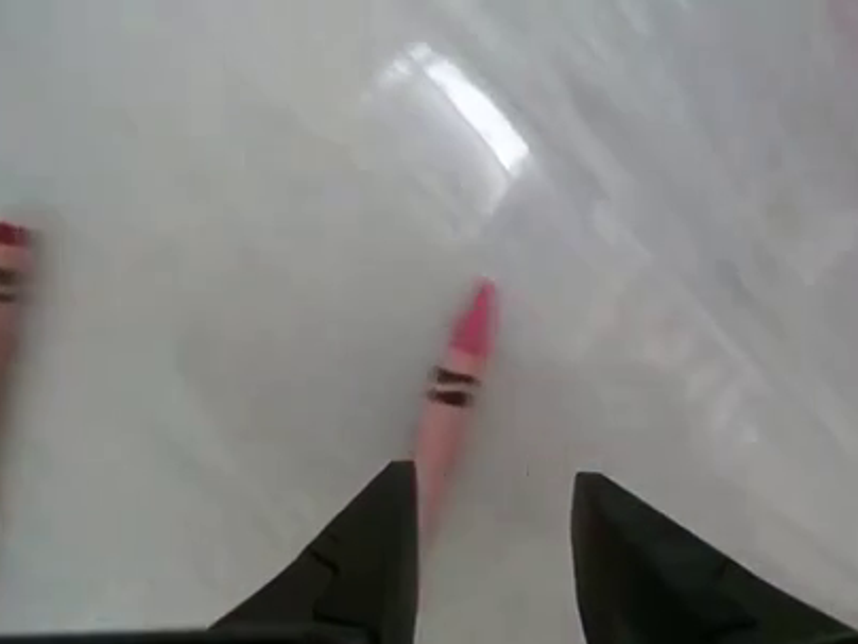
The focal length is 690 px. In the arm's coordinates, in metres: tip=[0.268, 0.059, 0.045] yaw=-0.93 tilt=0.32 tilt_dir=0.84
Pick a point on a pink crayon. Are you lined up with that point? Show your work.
Pink crayon: at (451, 392)
Spot straight below the gripper: (497, 474)
Gap right in the picture ≈ -0.009 m
Gap up in the picture ≈ 0.017 m
Picture right, in the arm's axes = (cos(yaw), sin(yaw)) = (cos(-0.93), sin(-0.93)) = (0.598, -0.802)
Picture up, in the arm's axes = (-sin(yaw), cos(yaw)) = (0.802, 0.598)
Move = gap right × picture right + gap up × picture up = -0.009 × (0.598, -0.802) + 0.017 × (0.802, 0.598) = (0.008, 0.017) m
New position = tip + move = (0.268, 0.059) + (0.008, 0.017) = (0.276, 0.076) m
Distance to move = √(0.008² + 0.017²) = 0.019 m
Lined up (within 0.02 m)? 0.019 < 0.02, so yes
